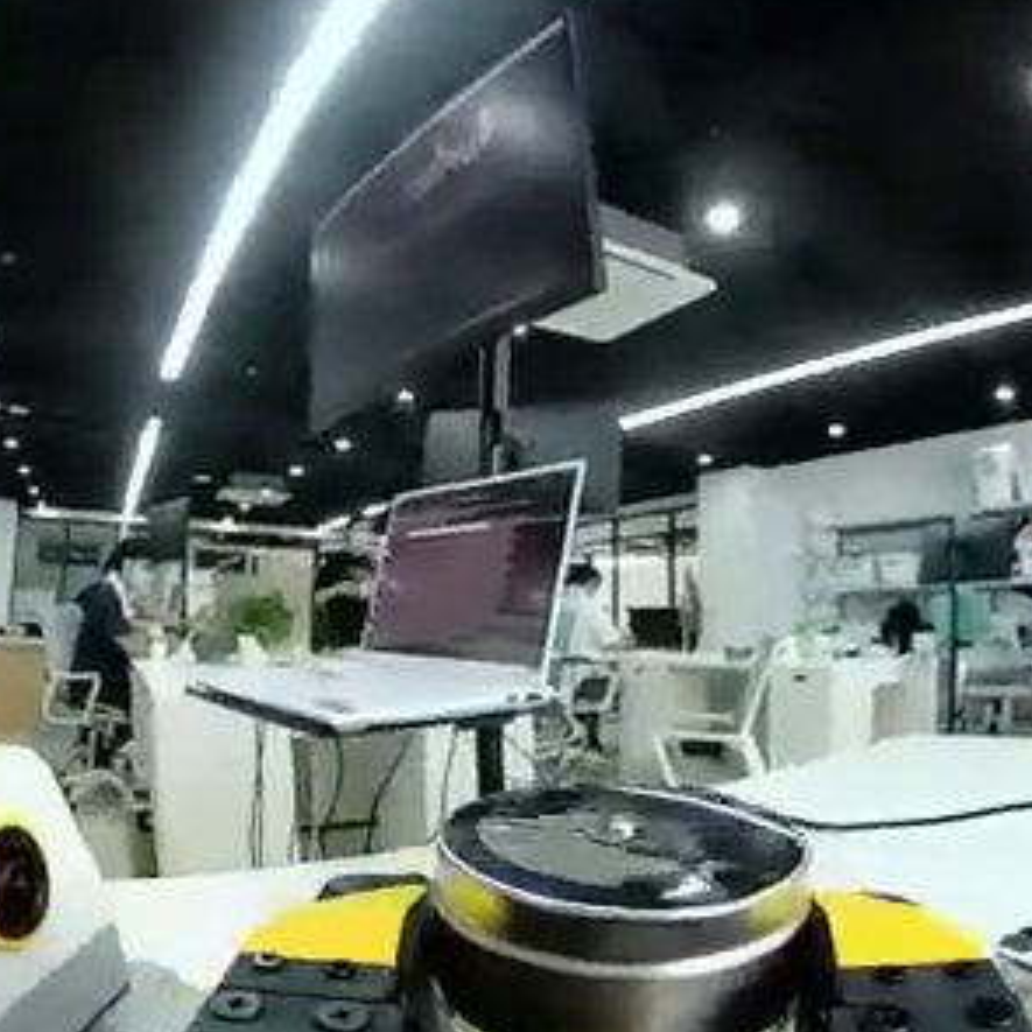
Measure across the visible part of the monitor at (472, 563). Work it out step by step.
True span ≈ 21.1 cm
Edges: (457, 656), (486, 480)
Apparent span = √((486 - 457)² + (656 - 480)²) = 178 px
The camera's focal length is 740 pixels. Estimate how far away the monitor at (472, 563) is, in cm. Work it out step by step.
Depth = focal length · true span / apparent span = 740 · 21.1 / 178 = 87.7 cm
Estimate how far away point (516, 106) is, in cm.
69.1
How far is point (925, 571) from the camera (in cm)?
381.7
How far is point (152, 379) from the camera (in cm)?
449.8
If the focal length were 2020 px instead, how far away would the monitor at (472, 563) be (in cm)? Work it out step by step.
Depth = focal length · true span / apparent span = 2020 · 21.1 / 178 = 239.4 cm
